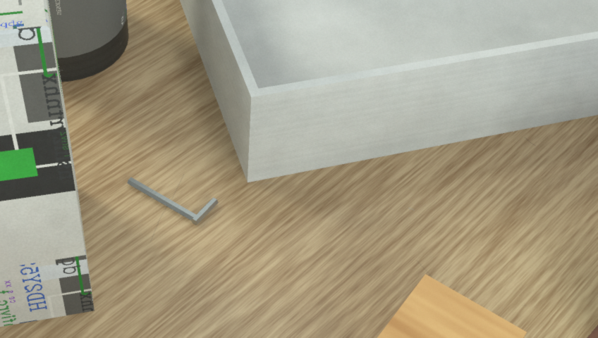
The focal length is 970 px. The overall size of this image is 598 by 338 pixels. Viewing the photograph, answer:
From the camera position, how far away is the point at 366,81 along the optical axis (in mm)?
396

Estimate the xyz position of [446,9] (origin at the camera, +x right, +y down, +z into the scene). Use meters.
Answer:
(0.077, -0.083, 0.506)

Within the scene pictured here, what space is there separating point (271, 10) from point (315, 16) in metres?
0.023

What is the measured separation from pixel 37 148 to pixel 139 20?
20.0 centimetres

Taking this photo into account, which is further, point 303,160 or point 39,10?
point 303,160

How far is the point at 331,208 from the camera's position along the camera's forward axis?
1.357ft

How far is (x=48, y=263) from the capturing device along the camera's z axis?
342 mm

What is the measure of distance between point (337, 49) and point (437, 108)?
0.251 ft

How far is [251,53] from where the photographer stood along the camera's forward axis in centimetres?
47.2

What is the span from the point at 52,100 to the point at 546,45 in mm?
223

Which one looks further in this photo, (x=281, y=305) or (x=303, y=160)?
(x=303, y=160)

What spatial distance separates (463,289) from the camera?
0.390 m

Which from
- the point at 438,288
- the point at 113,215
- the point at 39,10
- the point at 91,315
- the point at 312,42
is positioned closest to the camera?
the point at 39,10

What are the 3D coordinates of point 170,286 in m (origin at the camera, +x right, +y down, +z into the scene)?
(-0.051, 0.046, 0.381)

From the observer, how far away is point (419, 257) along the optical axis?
15.73 inches

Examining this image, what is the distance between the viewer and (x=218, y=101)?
44.9 centimetres

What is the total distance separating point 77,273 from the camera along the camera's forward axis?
13.81 inches
